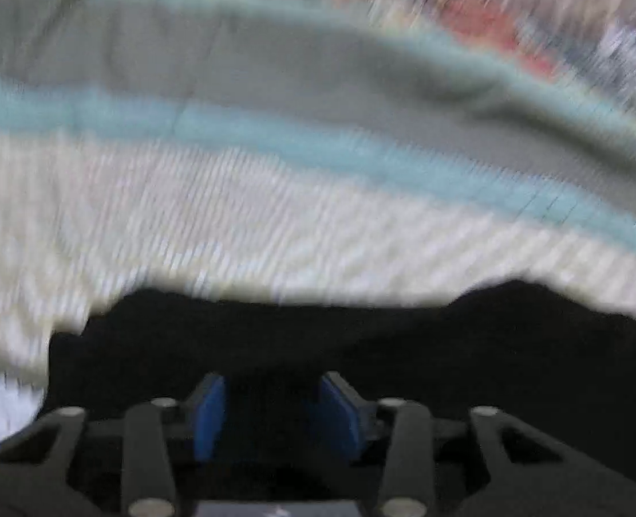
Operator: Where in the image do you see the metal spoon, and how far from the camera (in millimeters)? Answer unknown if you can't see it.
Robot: unknown
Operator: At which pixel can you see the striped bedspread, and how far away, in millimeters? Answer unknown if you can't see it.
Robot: (210, 211), 377 mm
